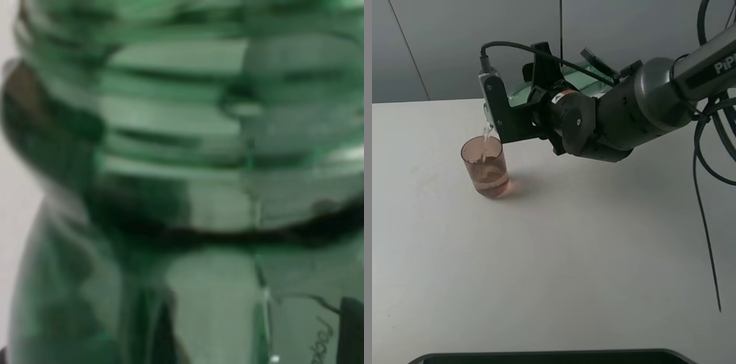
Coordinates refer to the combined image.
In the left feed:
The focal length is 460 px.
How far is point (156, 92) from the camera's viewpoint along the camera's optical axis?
26.9 centimetres

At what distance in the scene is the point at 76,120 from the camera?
0.256 meters

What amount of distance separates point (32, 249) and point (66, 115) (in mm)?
72

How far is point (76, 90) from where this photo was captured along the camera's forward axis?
0.839 feet

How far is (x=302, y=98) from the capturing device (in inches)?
11.13

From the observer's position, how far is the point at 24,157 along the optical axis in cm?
23.9

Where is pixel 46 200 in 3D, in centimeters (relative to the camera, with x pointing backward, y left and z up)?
(-24.9, 7.1, -0.9)

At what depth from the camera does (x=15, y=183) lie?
0.795ft

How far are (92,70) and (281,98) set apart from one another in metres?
0.112

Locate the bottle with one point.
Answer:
(214, 190)

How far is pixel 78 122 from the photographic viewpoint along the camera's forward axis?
25.6cm

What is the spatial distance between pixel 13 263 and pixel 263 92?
17.1 cm

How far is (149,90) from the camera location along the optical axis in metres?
0.268

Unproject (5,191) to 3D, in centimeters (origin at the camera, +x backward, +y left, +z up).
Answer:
(-23.7, 8.8, -0.5)
